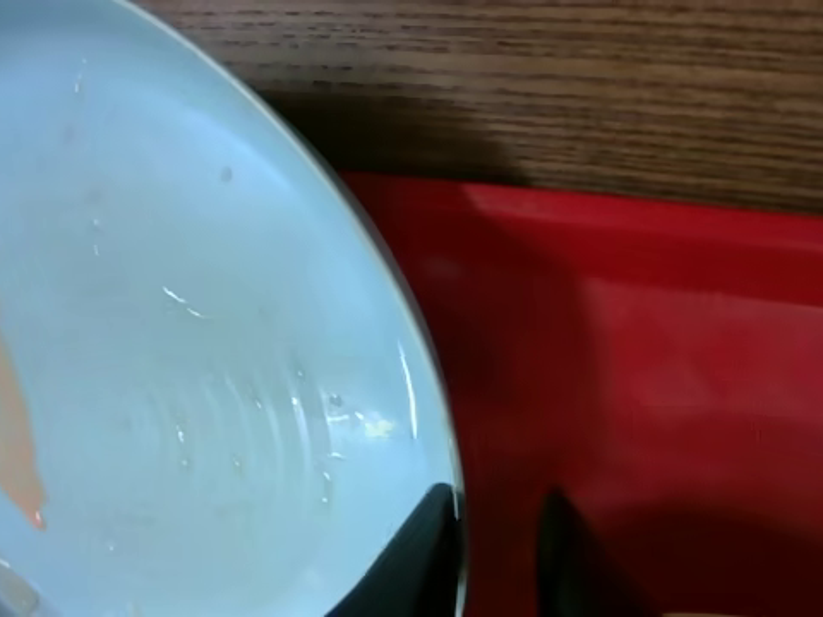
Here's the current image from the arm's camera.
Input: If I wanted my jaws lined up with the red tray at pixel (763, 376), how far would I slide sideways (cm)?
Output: right: 5.1 cm
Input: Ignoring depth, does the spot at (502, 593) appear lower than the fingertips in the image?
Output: yes
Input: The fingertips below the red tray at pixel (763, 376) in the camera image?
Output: yes
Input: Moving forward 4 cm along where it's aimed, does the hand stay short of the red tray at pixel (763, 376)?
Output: no
